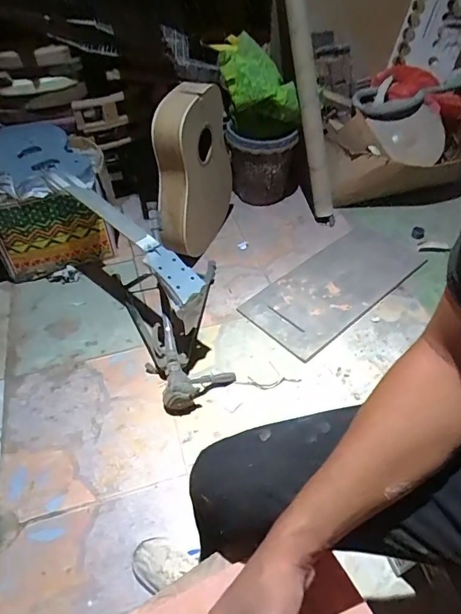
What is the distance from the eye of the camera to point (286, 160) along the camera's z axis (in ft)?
5.206

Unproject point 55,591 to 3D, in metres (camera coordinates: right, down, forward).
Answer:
(-0.324, 0.529, 0.822)

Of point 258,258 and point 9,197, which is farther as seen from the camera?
point 258,258

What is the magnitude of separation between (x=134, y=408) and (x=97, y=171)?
0.688 meters

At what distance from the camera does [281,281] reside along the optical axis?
1.385m

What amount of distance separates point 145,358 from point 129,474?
0.306 meters

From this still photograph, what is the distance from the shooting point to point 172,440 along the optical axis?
1.031m

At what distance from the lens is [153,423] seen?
1059mm

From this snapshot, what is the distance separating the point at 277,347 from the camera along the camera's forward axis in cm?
119.7

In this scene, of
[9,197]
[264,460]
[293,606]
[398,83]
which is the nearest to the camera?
[293,606]

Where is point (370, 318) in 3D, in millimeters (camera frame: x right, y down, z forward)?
(405, 34, 1281)

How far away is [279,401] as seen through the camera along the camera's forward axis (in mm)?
1109

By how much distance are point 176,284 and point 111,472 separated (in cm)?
44.4

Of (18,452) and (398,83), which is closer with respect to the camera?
(18,452)

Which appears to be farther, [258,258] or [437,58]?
[437,58]

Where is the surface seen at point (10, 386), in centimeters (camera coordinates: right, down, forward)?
(-56.0, 20.3, 112.7)

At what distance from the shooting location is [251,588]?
37.0 centimetres

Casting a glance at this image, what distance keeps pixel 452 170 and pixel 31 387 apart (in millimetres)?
1564

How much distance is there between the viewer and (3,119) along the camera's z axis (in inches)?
58.32

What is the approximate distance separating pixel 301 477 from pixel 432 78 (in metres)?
1.866

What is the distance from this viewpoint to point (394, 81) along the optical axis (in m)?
1.723

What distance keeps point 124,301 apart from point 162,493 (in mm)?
580

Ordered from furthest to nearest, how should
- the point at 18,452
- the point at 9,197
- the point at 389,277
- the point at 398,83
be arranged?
the point at 398,83 > the point at 389,277 > the point at 9,197 > the point at 18,452
